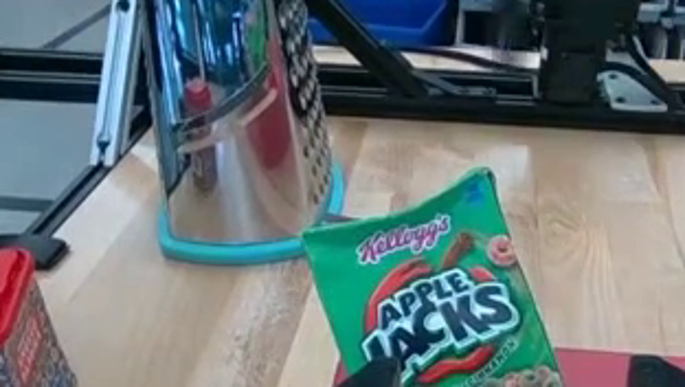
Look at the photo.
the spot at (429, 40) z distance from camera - 84.3 in.
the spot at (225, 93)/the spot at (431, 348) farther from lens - The spot at (225, 93).
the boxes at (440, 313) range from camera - 9.8 in.
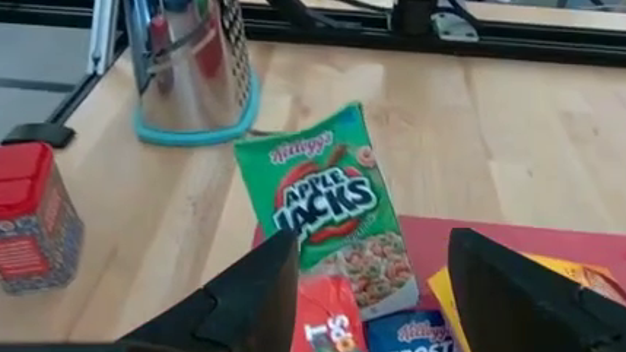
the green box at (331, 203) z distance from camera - 10.1 in.
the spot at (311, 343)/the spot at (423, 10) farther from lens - The spot at (423, 10).
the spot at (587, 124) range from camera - 19.4 in.
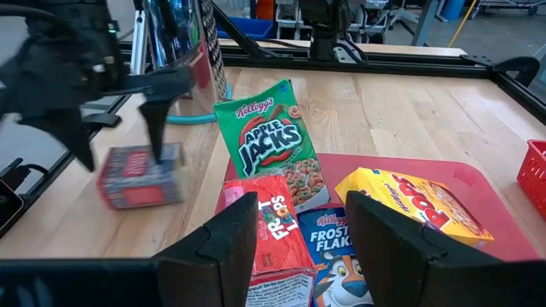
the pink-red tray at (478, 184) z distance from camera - 10.6 in.
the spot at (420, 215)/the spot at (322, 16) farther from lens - The spot at (322, 16).
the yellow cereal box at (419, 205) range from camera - 9.1 in.
